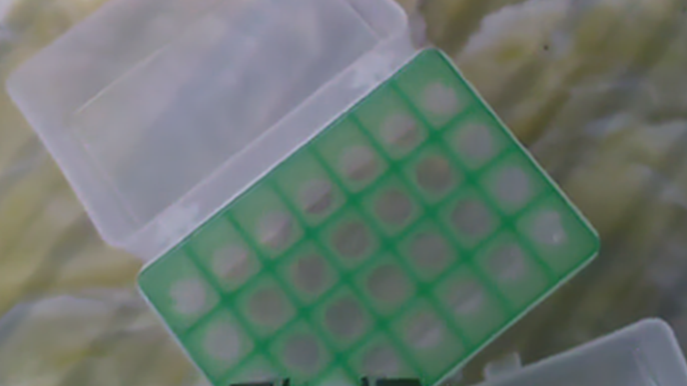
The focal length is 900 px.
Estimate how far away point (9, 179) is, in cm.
40.7
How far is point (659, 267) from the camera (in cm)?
42.9
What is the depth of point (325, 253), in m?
0.284
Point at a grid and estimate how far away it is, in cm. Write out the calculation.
Location: (407, 233)
Opposite edges: (215, 385), (519, 146)
Span in the image = √((519 − 215)² + (385 − 146)²) = 387 px
Real span ≈ 12.1 cm
Depth = focal length × real span / span in the image = 900 × 12.1 / 387 = 28.1 cm
